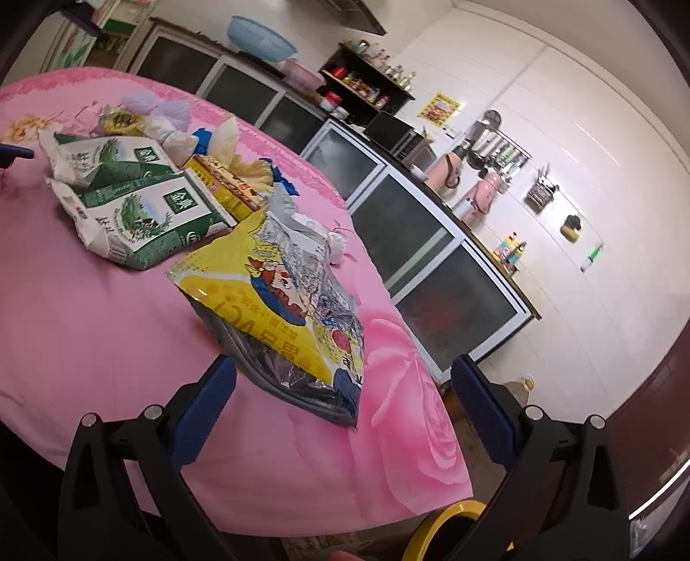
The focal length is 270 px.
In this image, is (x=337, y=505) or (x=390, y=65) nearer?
(x=337, y=505)

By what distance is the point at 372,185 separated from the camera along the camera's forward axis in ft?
4.657

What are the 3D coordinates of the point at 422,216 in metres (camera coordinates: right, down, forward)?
(0.391, -0.325, 1.269)

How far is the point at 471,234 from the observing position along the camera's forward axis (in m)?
1.140

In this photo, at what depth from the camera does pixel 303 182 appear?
0.531 m

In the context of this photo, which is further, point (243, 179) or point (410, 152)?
point (410, 152)

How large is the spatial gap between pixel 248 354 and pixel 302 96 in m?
1.745

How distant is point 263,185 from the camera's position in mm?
304

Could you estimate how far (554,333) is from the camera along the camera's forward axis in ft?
4.243

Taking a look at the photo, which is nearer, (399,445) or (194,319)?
(194,319)

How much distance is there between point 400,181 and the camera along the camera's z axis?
1324 mm

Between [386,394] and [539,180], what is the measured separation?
179.5 cm

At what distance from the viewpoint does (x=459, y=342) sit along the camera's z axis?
1184 mm

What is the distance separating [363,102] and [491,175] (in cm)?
132.0

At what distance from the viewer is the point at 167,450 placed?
1.96 inches

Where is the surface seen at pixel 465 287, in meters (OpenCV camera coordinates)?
(0.574, 0.030, 1.166)

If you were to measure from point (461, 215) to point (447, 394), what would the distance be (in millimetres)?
948
